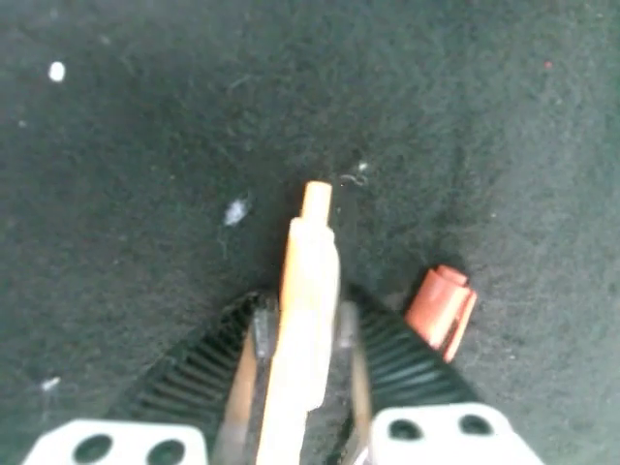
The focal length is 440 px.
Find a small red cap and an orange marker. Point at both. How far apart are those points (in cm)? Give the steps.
Small red cap: pixel (441, 310), depth ≈ 11.9 cm
Orange marker: pixel (305, 277), depth ≈ 11.5 cm
Difference across the image ≈ 3.8 cm
Depth difference = 11.9 − 11.5 = 0.4 cm
Straight-line distance = √(difference across the image² + depth difference²) = √(3.8² + 0.4²) = 3.8 cm
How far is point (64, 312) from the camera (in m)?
0.103
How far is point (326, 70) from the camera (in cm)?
9.9
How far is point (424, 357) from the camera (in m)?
0.098
